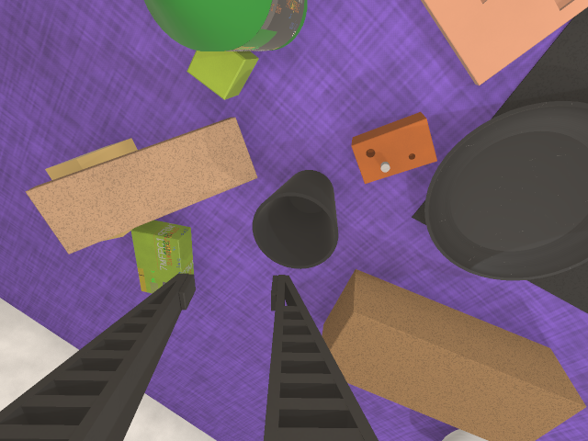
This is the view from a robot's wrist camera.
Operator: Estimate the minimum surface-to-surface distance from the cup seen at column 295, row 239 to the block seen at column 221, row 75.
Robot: ~8.9cm
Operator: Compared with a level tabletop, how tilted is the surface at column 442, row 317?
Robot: ~90 degrees
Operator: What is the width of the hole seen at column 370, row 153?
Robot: ~0.8cm
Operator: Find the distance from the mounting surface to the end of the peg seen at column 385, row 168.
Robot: ~0.7cm
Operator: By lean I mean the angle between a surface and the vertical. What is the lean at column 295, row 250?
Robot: ~8 degrees
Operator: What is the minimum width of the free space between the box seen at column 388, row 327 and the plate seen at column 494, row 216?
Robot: ~6.1cm
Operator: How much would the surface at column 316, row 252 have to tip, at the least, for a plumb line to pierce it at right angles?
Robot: ~82 degrees
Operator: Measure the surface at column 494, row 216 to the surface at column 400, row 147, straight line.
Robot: ~12.5cm
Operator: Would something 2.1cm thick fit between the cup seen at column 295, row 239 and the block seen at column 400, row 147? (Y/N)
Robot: Y
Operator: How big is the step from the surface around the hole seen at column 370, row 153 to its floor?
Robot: ~1.5cm
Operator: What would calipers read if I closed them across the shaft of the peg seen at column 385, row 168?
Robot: ~0.7cm
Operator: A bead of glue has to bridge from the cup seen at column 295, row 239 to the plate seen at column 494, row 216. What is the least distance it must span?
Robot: ~8.4cm
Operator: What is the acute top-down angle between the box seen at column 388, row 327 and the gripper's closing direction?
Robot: ~18 degrees
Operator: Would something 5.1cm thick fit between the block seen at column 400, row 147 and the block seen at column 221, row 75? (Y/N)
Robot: Y
